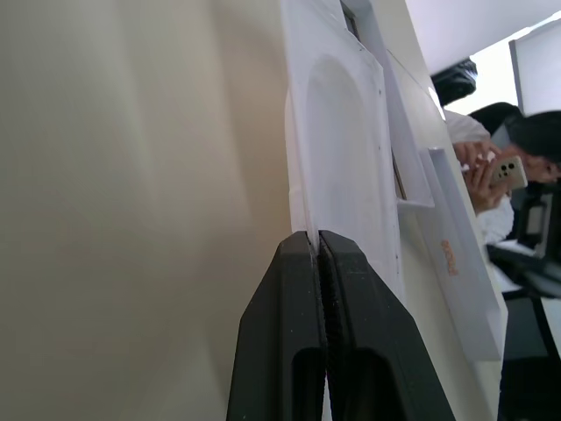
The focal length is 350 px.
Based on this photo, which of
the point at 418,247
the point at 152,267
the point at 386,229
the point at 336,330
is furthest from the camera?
the point at 418,247

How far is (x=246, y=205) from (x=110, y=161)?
0.046 meters

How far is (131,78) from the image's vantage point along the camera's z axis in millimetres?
96

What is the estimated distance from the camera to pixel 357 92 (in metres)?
0.167

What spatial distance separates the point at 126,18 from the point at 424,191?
24.9 centimetres

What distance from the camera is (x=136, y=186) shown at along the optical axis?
88 mm

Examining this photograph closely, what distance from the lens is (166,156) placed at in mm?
97

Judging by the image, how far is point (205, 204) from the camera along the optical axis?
103mm

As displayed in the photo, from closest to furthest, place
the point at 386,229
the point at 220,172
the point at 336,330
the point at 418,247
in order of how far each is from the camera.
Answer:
the point at 336,330 → the point at 220,172 → the point at 386,229 → the point at 418,247

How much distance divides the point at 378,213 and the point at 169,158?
110 mm

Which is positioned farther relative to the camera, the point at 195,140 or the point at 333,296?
the point at 195,140

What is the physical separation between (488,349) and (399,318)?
0.997ft

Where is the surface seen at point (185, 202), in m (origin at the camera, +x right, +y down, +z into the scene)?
(-0.027, -0.003, 0.098)

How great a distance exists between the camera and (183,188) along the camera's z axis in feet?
0.324

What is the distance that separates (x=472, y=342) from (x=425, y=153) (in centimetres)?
17.5

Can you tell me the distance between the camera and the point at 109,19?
9.5 cm

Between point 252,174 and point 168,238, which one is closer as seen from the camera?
point 168,238

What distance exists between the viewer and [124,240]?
8.2 centimetres

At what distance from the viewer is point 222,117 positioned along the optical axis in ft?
0.398

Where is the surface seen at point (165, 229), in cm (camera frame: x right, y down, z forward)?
(-3.0, 0.4, 9.1)

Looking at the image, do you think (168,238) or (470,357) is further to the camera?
(470,357)

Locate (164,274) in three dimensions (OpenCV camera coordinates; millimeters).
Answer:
(-29, 15, 87)

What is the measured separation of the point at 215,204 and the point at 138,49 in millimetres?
51
